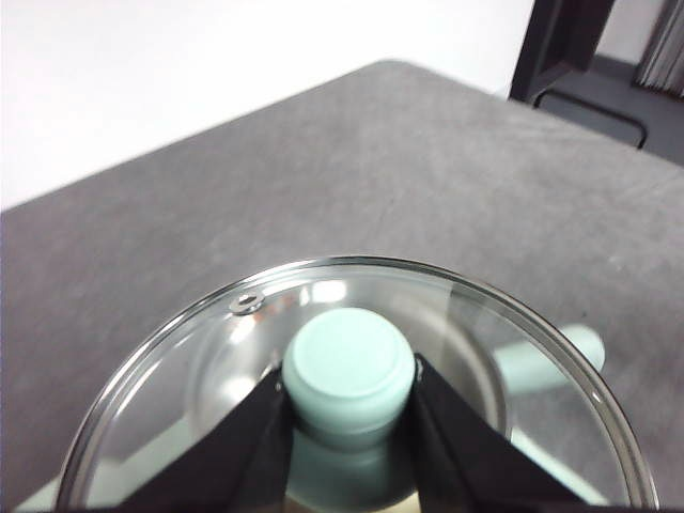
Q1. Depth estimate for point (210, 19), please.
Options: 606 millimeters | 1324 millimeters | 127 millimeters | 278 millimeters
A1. 606 millimeters

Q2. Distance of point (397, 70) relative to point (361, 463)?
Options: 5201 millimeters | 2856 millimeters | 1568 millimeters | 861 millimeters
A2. 861 millimeters

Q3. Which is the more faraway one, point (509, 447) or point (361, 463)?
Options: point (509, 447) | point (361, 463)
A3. point (361, 463)

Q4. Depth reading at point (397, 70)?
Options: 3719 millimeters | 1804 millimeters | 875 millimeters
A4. 875 millimeters

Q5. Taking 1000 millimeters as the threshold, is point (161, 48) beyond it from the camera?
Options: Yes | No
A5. No

